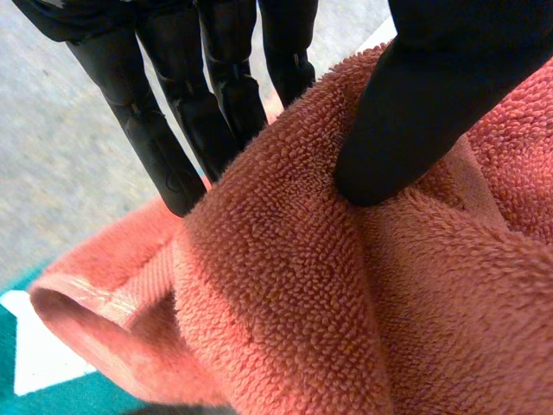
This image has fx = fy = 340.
Q1. Which has the larger depth value, point 257,66 or point 34,139?
A1. The more distant is point 257,66.

Q2. What's the additional depth of point 260,49 compared with point 92,139?
A2. I'd say 9.9 cm.

Q3. Where along the depth axis is point 115,194, counting from the camera?
A3. The camera is 55.5 cm from point 115,194.

Q4. What's the z-distance of point 10,111 from the camera?
A4. Approximately 48.4 cm.

Q5. does point 77,217 exceed 90 cm in distance from the camera
(yes/no)
A5. No.

Q6. how far apart point 92,139 and point 115,194
A6. Roughly 9.2 cm.

Q7. how far away is point 257,66 from point 260,49
A7. Roughly 3.1 cm.

